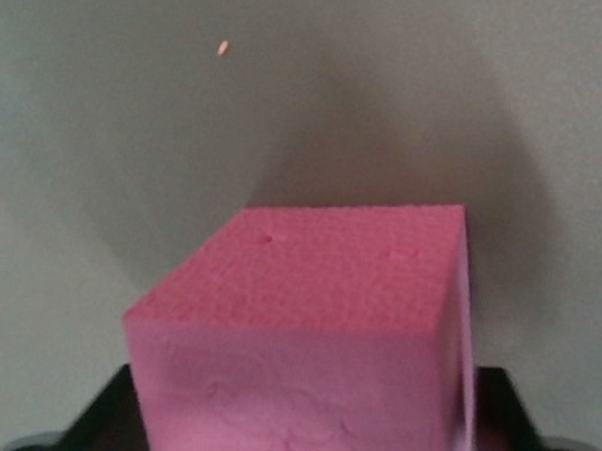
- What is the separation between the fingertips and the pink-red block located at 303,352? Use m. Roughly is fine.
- roughly 0.07 m
